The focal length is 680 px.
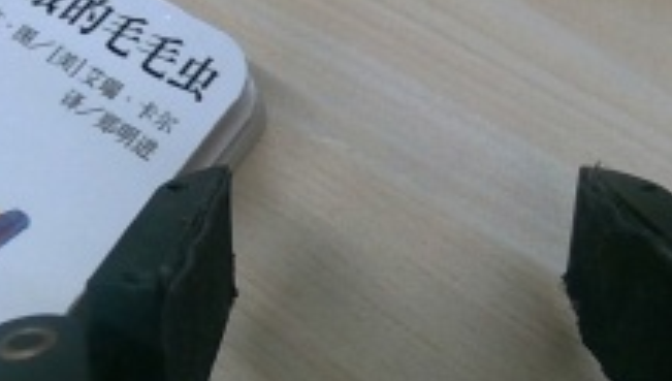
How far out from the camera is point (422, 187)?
4.85 inches

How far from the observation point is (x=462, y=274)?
11.7cm

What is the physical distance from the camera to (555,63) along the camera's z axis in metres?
0.131

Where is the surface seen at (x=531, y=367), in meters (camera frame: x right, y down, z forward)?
(0.032, 0.029, 0.110)

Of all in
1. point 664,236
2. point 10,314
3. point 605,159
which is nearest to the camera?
point 664,236

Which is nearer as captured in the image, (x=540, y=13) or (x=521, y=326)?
(x=521, y=326)

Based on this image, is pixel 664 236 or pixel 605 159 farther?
pixel 605 159

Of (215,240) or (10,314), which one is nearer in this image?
(215,240)

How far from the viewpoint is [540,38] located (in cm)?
13.3

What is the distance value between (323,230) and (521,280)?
3.6cm

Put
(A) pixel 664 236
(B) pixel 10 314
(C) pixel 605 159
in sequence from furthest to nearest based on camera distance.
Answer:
(C) pixel 605 159 > (B) pixel 10 314 > (A) pixel 664 236

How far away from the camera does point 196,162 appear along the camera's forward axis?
113 millimetres

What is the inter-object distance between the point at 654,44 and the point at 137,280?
111mm

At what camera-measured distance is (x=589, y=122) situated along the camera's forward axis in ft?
0.412

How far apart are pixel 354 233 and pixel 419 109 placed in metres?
0.028

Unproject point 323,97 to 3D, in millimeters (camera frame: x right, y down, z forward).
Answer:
(-2, -18, 131)

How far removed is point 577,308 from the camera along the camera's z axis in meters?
0.110

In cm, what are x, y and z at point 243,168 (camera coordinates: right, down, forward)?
(-1.7, -0.4, 12.7)

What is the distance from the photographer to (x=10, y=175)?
0.109m

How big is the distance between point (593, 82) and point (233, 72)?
69 millimetres

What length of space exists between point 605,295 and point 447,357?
3.4 cm

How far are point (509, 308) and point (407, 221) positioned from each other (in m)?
0.023

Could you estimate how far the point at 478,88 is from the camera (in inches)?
5.11
